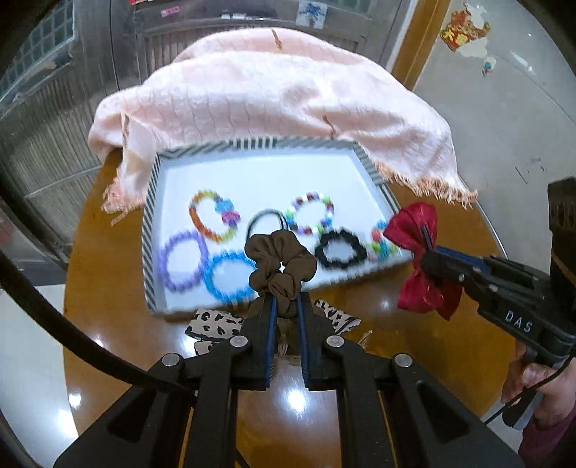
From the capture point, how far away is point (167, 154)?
26.9cm

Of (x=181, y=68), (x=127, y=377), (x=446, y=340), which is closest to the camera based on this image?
(x=127, y=377)

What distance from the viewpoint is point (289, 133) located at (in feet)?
1.14

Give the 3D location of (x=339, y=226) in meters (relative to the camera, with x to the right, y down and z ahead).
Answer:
(0.069, -0.021, 0.296)

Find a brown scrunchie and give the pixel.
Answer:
[281, 263]

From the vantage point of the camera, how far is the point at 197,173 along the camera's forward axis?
0.970 feet

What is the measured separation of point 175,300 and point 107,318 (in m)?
0.10

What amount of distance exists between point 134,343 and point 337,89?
1.661 ft

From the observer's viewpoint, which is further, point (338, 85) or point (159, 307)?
point (338, 85)

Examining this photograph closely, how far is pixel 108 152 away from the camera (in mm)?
308

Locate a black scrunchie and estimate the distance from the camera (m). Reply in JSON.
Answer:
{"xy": [340, 250], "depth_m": 0.278}

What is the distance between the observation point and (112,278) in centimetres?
20.7

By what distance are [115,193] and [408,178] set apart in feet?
1.74

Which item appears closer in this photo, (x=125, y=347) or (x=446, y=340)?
(x=125, y=347)

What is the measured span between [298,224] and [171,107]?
0.26m

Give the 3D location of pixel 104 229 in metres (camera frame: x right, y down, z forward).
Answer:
(-0.262, -0.018, 0.235)

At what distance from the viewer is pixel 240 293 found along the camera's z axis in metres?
0.23

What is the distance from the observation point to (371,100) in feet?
1.03

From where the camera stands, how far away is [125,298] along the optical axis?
0.20m
